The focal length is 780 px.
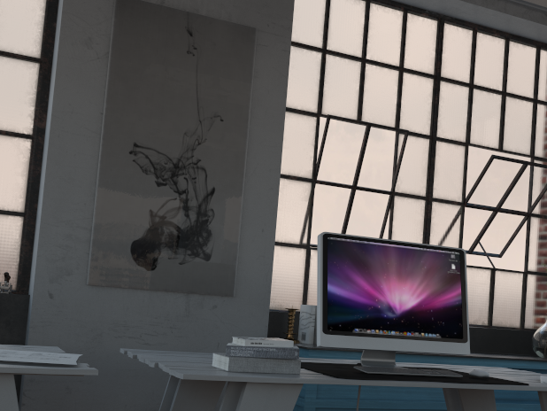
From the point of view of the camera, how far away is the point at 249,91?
191 inches

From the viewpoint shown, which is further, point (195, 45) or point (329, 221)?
point (329, 221)

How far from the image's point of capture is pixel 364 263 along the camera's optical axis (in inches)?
129

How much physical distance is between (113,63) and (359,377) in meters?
2.60

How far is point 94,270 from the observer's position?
442 cm

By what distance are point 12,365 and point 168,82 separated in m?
2.59

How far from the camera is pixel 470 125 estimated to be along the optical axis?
19.1 feet

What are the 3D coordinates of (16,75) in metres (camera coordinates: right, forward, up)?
(-1.46, 4.71, 0.74)

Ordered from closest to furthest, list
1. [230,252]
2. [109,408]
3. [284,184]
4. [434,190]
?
[109,408]
[230,252]
[284,184]
[434,190]

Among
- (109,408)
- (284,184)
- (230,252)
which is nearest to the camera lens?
(109,408)

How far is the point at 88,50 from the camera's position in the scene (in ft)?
14.9

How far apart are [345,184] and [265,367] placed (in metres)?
2.79

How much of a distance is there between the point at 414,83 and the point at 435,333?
2808 millimetres

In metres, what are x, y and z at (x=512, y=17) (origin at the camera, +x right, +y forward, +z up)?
(1.75, 5.70, 1.37)

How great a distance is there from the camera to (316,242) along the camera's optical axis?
17.9 ft

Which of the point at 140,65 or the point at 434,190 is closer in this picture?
the point at 140,65

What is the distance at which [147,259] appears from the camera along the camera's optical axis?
14.9ft

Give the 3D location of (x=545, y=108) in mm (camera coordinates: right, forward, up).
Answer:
(2154, 6117, 771)

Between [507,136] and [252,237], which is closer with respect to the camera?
[252,237]

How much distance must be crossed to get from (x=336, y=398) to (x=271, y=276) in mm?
852

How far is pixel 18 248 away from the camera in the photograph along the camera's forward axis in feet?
15.2

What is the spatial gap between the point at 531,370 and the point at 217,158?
2.55m

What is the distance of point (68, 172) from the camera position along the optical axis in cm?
444
